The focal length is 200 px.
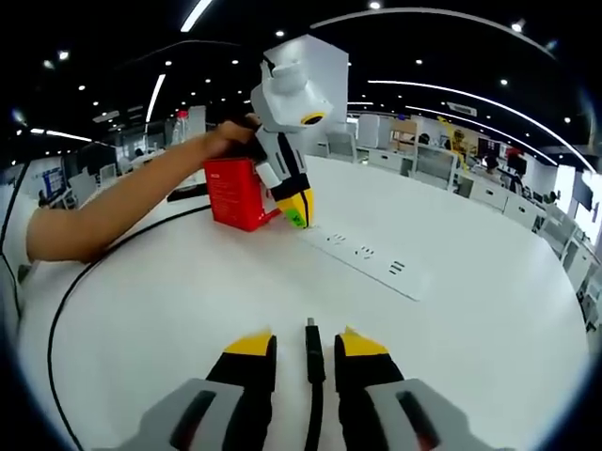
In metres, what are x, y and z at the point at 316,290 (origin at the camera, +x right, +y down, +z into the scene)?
(0.012, 0.050, 0.176)

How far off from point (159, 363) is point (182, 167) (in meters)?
0.245

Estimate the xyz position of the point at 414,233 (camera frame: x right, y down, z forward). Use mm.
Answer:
(171, -4, 273)

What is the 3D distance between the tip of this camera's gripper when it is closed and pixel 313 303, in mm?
35

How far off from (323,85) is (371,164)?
152.5cm

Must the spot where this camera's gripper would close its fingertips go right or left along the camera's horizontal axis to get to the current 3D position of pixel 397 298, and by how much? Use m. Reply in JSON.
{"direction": "right", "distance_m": 0.076}

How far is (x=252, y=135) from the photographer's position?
207 mm

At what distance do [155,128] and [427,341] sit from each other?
620.8 cm

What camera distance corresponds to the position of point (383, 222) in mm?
302

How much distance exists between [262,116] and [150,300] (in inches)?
8.82

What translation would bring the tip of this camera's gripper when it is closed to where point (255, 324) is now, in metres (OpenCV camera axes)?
(-0.049, 0.014, 0.014)

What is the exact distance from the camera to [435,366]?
0.099 meters

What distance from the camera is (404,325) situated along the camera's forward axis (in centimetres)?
13.7

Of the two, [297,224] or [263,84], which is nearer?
[263,84]

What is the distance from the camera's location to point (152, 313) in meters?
0.135

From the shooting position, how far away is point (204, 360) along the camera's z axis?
10.8 cm

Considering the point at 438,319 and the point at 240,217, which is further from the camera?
the point at 240,217

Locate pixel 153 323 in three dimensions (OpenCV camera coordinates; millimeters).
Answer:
(-132, 77, 125)

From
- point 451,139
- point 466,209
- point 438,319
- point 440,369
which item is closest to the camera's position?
point 440,369

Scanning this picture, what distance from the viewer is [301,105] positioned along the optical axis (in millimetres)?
176

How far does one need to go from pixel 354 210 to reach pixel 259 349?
0.292m

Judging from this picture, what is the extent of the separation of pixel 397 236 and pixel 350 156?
215.5 cm

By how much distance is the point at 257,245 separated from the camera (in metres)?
0.239

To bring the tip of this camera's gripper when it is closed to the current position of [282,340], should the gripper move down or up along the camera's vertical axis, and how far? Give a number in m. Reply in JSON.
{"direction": "down", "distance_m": 0.021}

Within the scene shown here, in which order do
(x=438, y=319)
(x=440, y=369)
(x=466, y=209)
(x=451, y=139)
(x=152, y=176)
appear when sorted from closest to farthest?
(x=440, y=369) < (x=438, y=319) < (x=152, y=176) < (x=466, y=209) < (x=451, y=139)

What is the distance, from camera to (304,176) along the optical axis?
9.90 inches

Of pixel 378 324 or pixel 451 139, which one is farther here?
pixel 451 139
